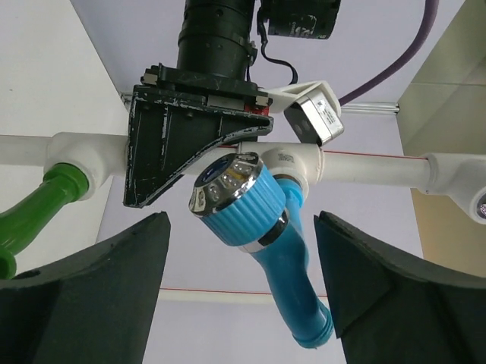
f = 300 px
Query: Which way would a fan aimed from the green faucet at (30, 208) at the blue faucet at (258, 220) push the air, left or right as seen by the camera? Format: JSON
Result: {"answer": "right"}
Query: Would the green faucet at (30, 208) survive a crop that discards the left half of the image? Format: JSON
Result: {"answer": "no"}
